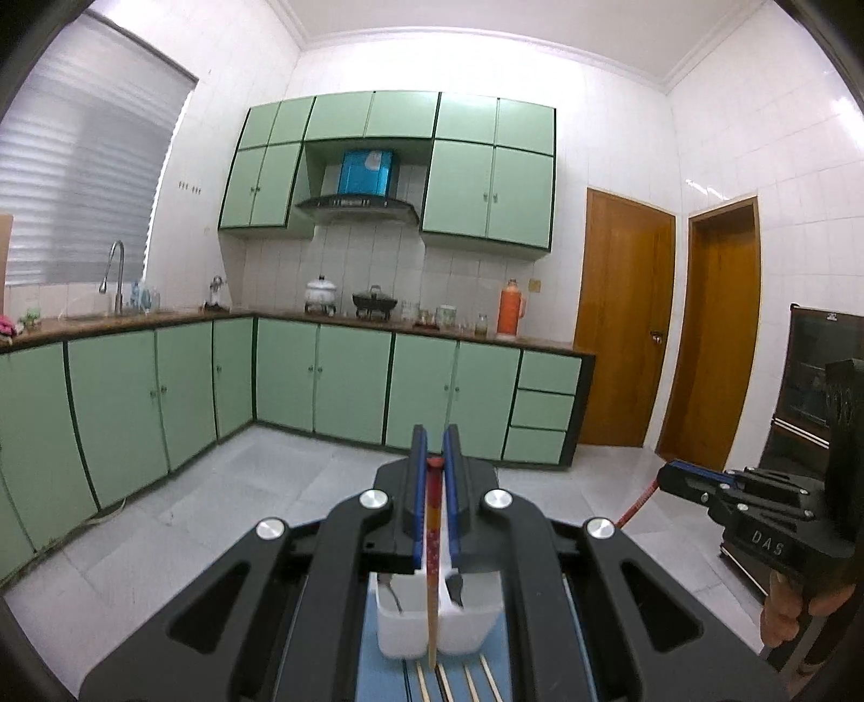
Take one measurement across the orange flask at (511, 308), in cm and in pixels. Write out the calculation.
True size ~ 34.0 cm
Edges: (508, 336), (516, 280)
Apparent size = sqrt((516 - 508)**2 + (336 - 280)**2) = 57 px
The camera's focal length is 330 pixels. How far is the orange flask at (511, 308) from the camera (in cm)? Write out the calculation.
Distance = focal length * true size / apparent size = 330 * 34.0 / 57 = 196.8 cm
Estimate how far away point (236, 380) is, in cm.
181.7
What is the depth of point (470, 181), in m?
1.83
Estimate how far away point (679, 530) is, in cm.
123.5
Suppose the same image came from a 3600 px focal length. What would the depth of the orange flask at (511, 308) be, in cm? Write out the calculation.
Distance = focal length * true size / apparent size = 3600 * 34.0 / 57 = 2147.4 cm
